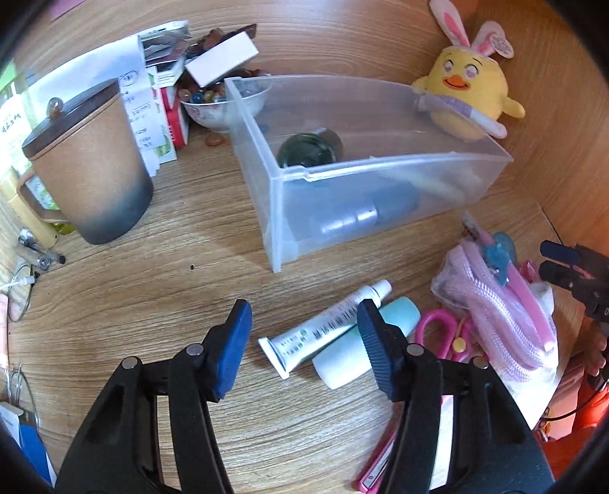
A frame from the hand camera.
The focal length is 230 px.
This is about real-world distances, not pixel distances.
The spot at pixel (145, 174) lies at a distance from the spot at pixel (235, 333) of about 15.9 cm.
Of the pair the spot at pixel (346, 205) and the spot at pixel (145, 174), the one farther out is the spot at pixel (145, 174).
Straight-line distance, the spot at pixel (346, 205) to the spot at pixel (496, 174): 19.3 cm.
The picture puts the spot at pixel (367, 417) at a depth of 10.1 cm.
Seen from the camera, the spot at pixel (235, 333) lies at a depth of 8.8 cm.
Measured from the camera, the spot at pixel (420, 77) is 32.0 cm away.
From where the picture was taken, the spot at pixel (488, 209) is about 21.5 cm away.
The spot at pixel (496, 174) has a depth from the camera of 17.5 cm.
